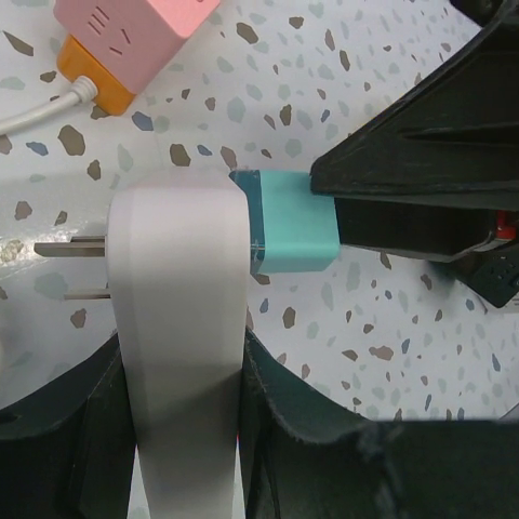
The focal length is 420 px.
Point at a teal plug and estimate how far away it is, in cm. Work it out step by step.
Position in the image: (294, 229)
Edge pixels: (279, 171), (293, 272)
Apparent size = sqrt((293 - 279)^2 + (272 - 171)^2) = 102 px
Physical size ≈ 4.2 cm
Depth = focal length * physical size / apparent size = 420 * 4.2 / 102 = 17.3 cm
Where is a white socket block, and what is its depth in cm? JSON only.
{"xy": [178, 226], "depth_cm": 8.5}
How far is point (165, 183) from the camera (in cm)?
9.7
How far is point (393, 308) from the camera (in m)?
0.377
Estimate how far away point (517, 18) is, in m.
0.140
